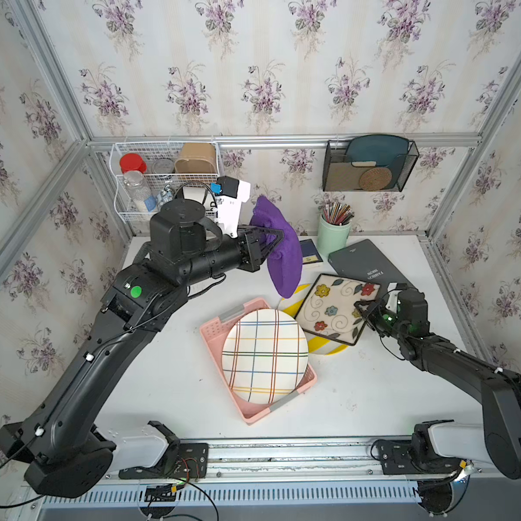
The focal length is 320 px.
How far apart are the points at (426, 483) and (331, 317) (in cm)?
43.3
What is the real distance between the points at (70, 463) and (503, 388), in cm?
58.0
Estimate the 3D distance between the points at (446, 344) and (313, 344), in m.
0.37
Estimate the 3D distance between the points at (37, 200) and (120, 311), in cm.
55.9
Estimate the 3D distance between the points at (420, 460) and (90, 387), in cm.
67.2
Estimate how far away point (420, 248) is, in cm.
118.9
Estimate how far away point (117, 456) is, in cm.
48.9
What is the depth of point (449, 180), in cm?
109.3
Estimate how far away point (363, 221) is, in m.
1.24
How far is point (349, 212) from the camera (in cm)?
107.7
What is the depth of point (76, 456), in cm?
39.1
